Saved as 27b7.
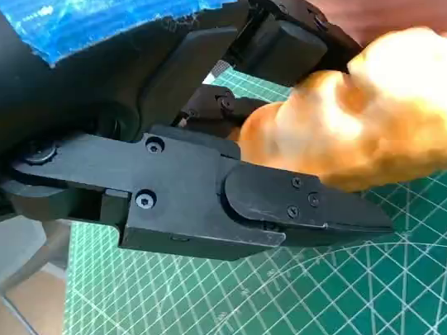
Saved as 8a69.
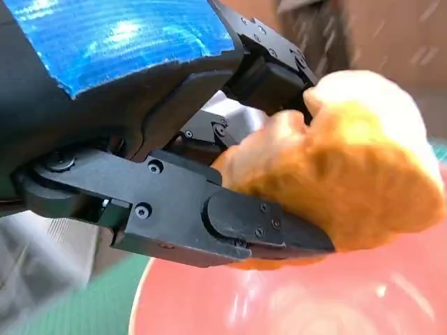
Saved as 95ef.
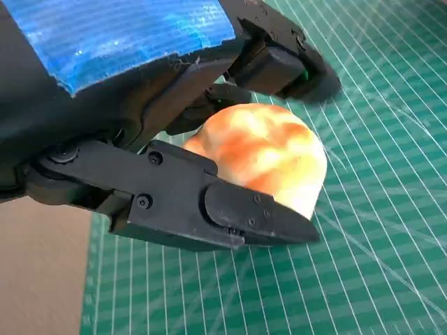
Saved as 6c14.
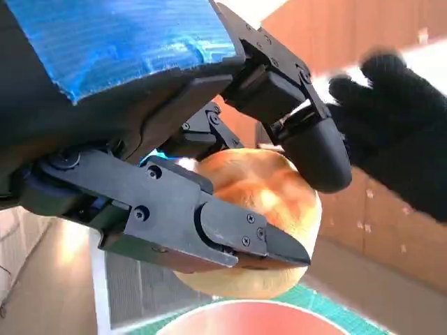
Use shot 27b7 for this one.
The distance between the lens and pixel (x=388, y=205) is 14 cm.
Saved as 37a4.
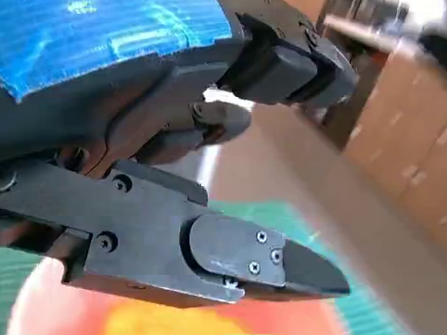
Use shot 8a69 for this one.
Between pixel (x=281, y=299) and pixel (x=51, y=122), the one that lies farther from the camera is pixel (x=281, y=299).
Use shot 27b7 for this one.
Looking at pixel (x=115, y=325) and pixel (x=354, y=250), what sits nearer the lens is pixel (x=354, y=250).
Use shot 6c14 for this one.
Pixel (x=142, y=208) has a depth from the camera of 7 cm.
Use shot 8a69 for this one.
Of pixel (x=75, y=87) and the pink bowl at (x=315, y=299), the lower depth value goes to pixel (x=75, y=87).
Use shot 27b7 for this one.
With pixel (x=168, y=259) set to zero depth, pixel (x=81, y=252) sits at 8 cm.
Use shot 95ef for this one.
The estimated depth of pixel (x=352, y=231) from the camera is 13 cm.
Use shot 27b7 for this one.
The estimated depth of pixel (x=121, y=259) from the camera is 24 cm.
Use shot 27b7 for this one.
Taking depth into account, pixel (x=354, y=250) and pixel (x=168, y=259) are 12 cm apart.
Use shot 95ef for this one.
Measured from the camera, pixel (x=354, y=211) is 13 cm away.
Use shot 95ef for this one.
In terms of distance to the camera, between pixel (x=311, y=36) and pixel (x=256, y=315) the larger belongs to pixel (x=311, y=36).
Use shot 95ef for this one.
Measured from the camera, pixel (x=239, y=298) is 13 cm away.
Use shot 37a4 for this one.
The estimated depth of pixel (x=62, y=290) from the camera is 21 cm.
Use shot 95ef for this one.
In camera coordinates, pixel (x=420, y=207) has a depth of 13 cm.
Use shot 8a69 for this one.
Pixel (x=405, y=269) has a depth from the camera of 21 cm.
